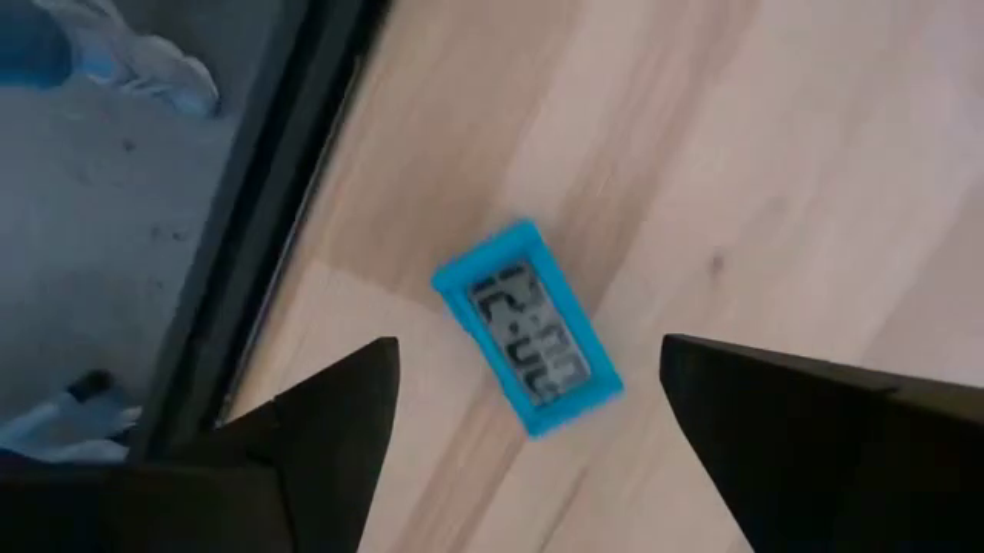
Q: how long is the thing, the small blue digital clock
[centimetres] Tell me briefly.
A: My estimate is 6.3 cm.
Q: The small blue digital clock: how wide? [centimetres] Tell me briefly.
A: 3.3 cm wide.
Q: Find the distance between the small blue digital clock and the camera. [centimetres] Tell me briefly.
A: About 15.3 cm.
